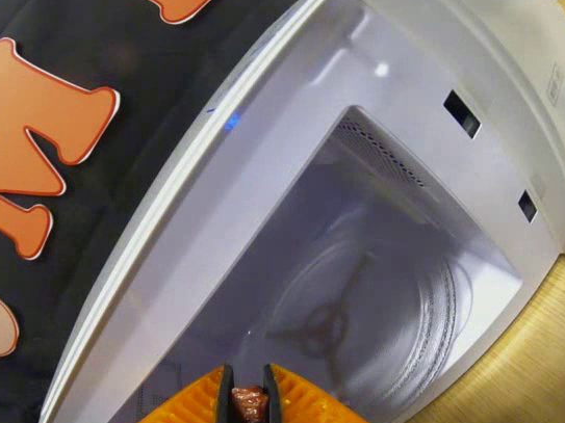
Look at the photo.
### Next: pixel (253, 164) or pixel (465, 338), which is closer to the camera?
pixel (253, 164)

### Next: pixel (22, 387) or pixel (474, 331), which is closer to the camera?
pixel (474, 331)

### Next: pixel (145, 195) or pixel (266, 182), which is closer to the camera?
pixel (266, 182)

